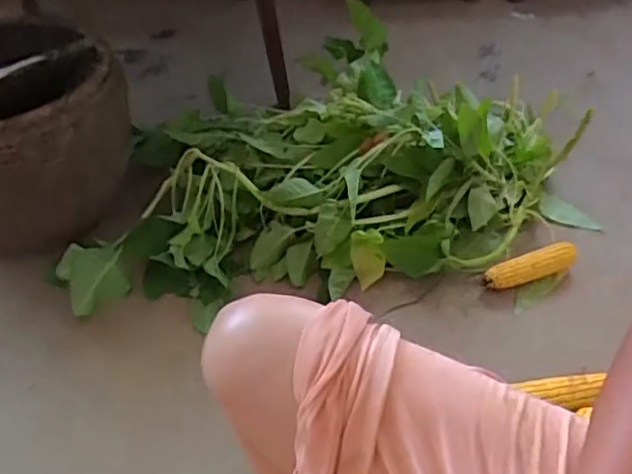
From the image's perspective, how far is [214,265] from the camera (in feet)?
3.51

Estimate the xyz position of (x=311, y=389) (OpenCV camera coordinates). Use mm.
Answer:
(-3, 107, 428)

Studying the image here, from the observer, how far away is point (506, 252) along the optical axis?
3.679 feet

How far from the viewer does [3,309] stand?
41.28 inches

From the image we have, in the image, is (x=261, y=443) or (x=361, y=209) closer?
(x=261, y=443)

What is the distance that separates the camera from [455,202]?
45.59 inches

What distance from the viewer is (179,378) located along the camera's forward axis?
951 mm

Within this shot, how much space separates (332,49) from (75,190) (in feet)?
1.91

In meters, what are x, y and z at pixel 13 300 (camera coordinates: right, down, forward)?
(-0.517, 0.110, 1.068)

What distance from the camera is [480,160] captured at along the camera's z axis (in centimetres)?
116.3

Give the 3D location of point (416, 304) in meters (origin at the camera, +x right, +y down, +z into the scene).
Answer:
(0.176, 0.119, 1.075)

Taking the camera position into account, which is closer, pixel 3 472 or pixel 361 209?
pixel 3 472

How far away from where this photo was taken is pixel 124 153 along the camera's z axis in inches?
47.77

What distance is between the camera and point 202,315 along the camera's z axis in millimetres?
1080

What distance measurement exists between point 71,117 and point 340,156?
0.46m

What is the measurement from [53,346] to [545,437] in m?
0.81

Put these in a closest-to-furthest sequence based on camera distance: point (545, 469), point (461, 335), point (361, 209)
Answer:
1. point (545, 469)
2. point (461, 335)
3. point (361, 209)

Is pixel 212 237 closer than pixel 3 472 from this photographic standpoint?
No

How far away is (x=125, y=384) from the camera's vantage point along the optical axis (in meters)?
0.94

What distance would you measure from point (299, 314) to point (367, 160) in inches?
26.83

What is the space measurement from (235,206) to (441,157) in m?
0.39

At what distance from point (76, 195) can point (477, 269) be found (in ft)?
2.43

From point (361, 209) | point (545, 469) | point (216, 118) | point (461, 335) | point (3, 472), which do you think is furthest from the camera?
point (216, 118)
